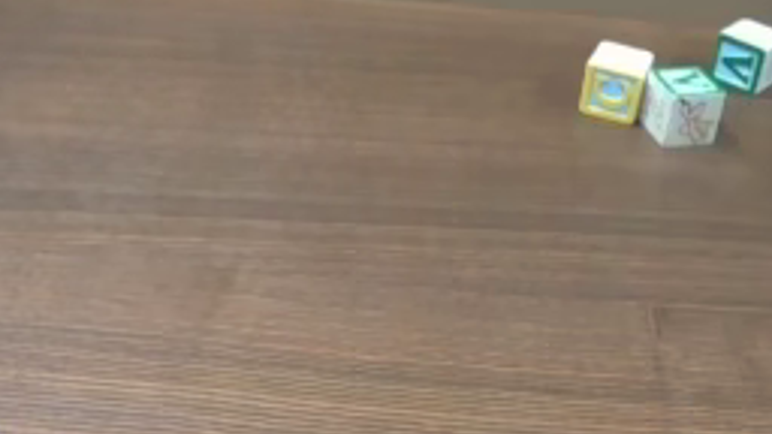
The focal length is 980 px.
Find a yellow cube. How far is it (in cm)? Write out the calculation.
Pixel: (622, 61)
Edge pixels: (603, 119), (624, 47)
Apparent span = sqrt((624 - 603)**2 + (119 - 47)**2) = 75 px
Physical span ~ 4.0 cm
Distance from the camera = focal length * physical span / apparent span = 980 * 4.0 / 75 = 52.3 cm
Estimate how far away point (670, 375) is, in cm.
35.7
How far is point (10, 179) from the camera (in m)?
0.429
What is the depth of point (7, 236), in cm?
39.5
